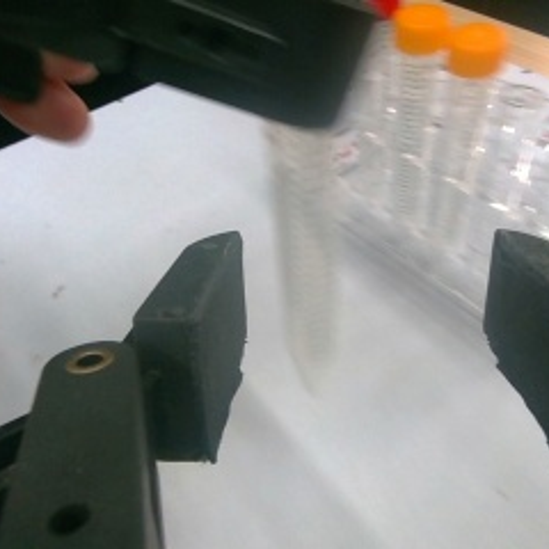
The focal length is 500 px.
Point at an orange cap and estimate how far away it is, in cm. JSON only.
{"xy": [479, 40], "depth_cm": 17.0}
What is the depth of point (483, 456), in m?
0.20
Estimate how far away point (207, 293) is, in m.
0.08
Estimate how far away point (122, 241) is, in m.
0.28
